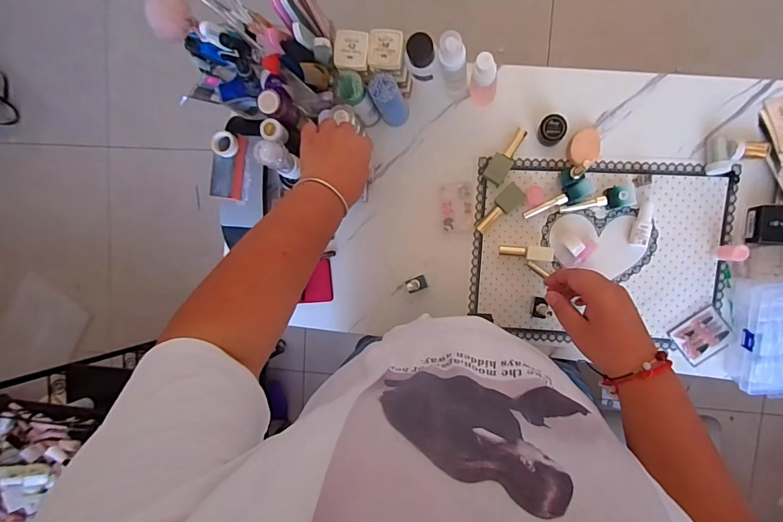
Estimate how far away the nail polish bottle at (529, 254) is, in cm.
63.4
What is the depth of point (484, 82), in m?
0.560
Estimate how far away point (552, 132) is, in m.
0.594
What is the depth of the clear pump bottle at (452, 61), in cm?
56.3
